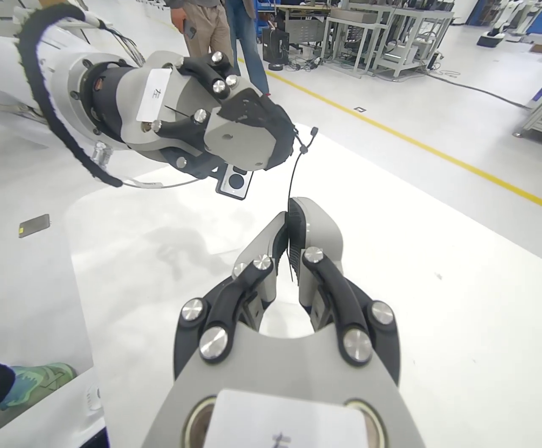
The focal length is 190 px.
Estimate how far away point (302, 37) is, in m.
3.347
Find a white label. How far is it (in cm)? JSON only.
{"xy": [245, 419], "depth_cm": 4.3}
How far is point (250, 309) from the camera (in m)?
0.077
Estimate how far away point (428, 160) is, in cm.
171.4
